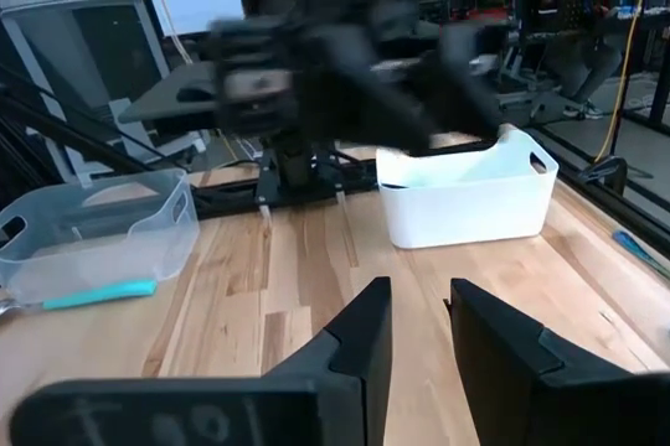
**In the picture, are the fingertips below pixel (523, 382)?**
No

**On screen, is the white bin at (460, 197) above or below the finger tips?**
Above

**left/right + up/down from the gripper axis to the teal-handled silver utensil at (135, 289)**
Left: 0.278 m, down: 0.160 m

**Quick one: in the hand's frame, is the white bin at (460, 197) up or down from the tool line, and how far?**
Down: 0.069 m

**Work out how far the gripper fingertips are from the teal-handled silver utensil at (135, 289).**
About 0.422 m

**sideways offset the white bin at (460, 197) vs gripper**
Right: 0.066 m

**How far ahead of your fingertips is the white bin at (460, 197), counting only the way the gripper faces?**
About 0.310 m

